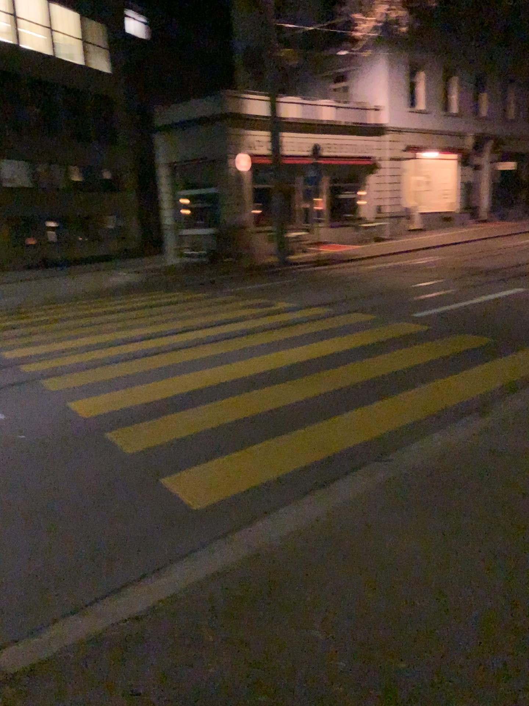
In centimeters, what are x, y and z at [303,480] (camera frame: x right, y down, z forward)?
(27, 91, 398)

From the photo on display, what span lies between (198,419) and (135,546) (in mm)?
1767

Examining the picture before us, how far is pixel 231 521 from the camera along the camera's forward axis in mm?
3494

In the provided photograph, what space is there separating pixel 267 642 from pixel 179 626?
411mm

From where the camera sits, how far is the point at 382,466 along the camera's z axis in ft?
13.4

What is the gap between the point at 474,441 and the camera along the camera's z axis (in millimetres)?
4328

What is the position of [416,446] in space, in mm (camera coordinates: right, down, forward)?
(1135, 754, 4359)

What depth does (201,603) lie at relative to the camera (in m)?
2.66

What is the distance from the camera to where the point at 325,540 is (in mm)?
3131

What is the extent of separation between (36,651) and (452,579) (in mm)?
1832

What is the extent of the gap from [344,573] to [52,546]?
167cm

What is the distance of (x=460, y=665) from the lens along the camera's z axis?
84.3 inches

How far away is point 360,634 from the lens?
7.71 feet

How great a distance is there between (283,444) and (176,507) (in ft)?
3.69

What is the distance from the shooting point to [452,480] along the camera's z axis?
374 cm

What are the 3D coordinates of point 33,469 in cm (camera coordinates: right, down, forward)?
(-167, 90, 425)

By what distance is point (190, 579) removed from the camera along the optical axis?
290cm
